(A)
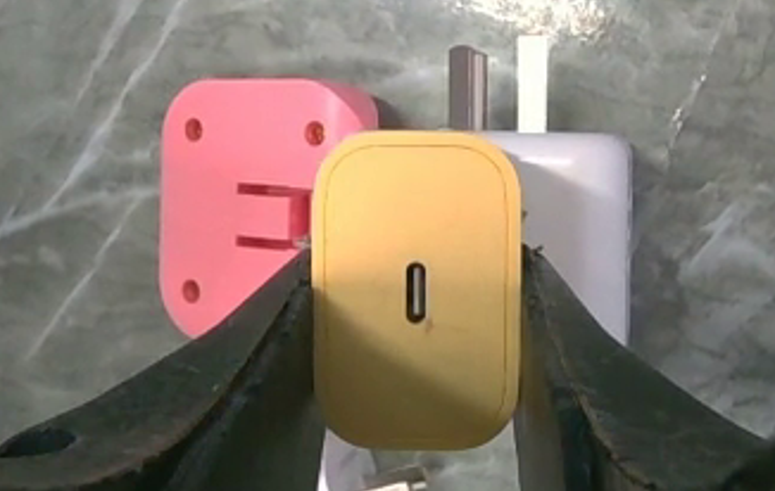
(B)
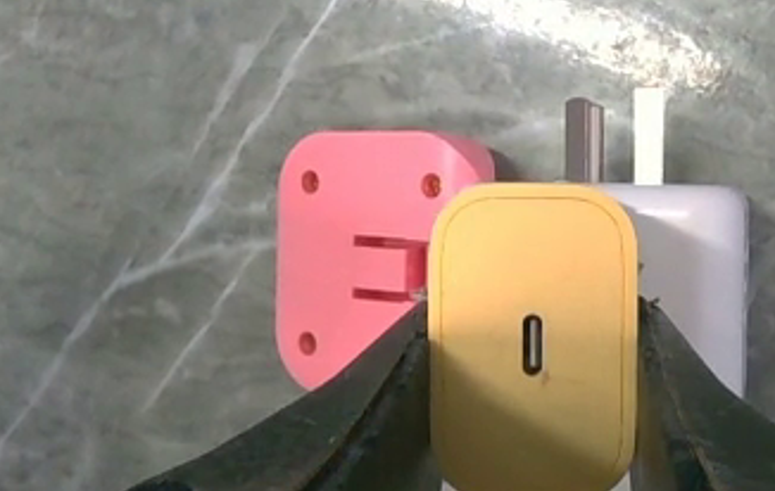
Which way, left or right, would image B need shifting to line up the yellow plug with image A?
left
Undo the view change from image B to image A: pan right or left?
left
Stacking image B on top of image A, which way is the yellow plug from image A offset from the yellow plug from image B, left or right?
left
